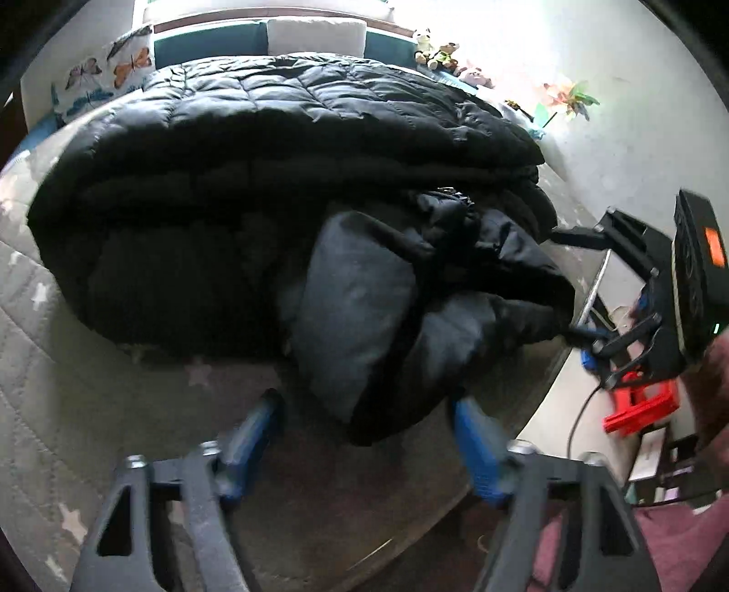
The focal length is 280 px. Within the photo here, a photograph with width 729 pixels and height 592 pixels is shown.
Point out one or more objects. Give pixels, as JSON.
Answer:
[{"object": "grey quilted bedspread", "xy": [41, 319]}, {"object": "butterfly-print pillow", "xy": [114, 73]}, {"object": "large black quilted puffer jacket", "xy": [292, 150]}]

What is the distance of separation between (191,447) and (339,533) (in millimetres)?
61

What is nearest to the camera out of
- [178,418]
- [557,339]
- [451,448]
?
[178,418]

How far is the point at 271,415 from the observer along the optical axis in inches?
3.36

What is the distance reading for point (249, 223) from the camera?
11.8 centimetres

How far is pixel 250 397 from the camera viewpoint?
3.71 inches

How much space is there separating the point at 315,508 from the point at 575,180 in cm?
188.7

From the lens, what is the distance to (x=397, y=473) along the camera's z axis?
0.312 feet

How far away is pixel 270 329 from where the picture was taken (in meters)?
0.108

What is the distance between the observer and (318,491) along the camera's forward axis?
8.5 cm

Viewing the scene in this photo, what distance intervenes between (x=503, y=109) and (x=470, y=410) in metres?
1.746

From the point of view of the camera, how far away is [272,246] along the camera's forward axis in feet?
0.384

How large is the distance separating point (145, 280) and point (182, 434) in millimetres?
67

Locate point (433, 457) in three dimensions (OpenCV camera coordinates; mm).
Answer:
(27, 58, 101)

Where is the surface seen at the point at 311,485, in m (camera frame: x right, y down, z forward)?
(-0.020, 0.060, 0.085)

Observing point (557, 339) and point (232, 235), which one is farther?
point (557, 339)

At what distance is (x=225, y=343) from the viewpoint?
0.100 metres

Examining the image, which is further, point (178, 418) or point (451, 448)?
point (451, 448)
